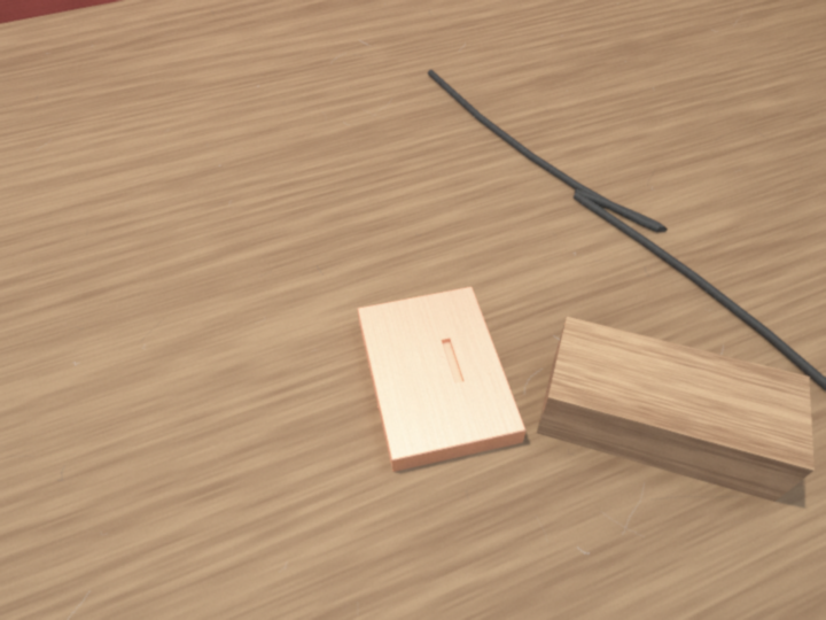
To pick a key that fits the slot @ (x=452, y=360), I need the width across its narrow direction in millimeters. 5
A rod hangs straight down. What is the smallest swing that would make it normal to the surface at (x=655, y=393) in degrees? 0
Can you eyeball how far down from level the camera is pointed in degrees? 53
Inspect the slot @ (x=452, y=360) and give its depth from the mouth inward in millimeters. 3
